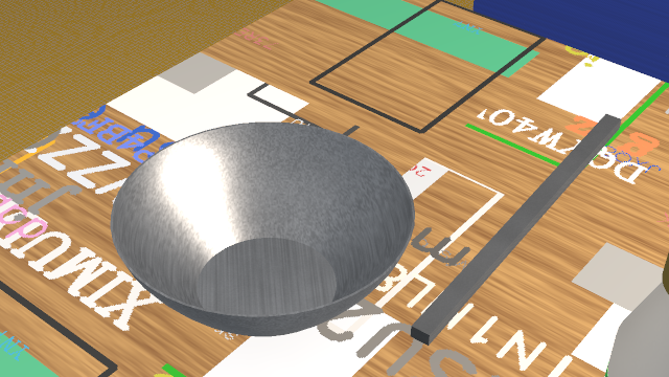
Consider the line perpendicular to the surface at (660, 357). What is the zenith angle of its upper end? 70 deg
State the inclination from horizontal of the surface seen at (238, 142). 63 deg
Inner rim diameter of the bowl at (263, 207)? 5 inches
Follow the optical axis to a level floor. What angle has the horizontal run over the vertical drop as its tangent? 52 deg
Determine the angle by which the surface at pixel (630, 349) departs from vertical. 20 deg
